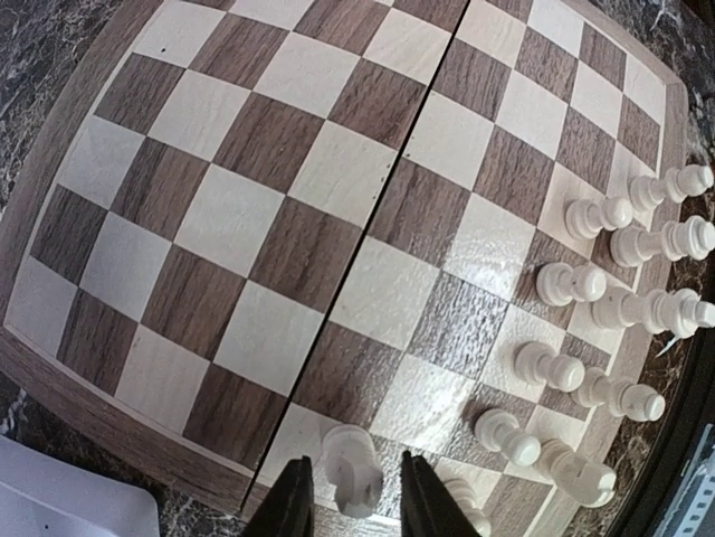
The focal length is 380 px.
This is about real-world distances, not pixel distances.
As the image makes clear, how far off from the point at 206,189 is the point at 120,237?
0.120 ft

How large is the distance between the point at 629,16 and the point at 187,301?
0.32 meters

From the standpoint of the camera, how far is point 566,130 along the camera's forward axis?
5.37 inches

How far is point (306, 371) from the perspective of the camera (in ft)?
0.40

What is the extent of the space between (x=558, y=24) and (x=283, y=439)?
0.708 feet

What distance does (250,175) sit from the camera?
0.12 m

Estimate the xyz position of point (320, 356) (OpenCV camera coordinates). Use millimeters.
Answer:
(-9, 28, 124)

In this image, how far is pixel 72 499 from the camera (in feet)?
0.35

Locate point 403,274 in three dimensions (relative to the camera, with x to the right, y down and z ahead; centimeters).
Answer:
(1.9, 0.2, 12.7)

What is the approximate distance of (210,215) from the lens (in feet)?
0.40

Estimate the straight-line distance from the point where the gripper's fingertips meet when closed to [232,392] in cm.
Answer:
5.2

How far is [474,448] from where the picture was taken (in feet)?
0.42

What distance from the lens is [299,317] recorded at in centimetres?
12.4

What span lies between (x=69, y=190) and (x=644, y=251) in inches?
8.84

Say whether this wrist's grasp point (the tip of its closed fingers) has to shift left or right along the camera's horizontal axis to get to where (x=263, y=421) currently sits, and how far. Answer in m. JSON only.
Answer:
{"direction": "left", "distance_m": 0.031}

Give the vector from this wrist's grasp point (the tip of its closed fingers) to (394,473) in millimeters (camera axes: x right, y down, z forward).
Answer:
(14, 19, 32)

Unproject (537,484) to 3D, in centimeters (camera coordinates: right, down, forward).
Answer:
(7.9, 9.0, 12.9)

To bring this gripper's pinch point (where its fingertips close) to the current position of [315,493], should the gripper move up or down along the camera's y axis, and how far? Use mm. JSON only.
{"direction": "down", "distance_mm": 26}

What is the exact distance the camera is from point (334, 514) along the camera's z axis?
12.2 centimetres

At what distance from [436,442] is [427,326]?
43mm

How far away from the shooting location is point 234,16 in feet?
0.42

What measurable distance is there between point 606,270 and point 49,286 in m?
0.22
